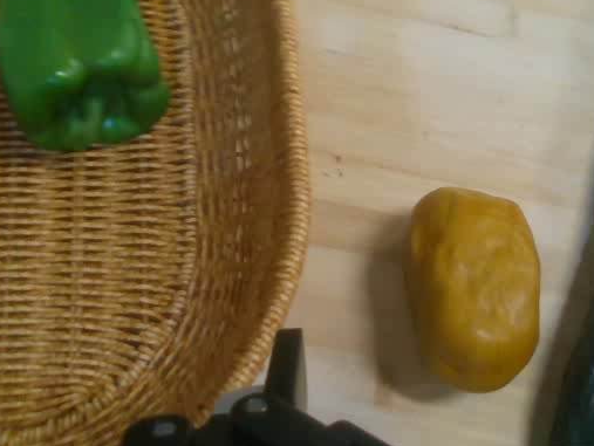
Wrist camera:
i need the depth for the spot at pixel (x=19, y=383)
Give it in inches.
about 12.0 in

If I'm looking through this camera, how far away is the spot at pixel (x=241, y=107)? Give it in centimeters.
about 33.2 cm

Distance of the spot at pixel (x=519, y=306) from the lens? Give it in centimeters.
about 28.7 cm

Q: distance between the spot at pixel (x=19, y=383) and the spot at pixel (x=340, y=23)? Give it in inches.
about 9.2 in

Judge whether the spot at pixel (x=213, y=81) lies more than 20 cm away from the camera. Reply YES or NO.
YES

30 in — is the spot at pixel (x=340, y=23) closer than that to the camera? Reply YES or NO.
YES

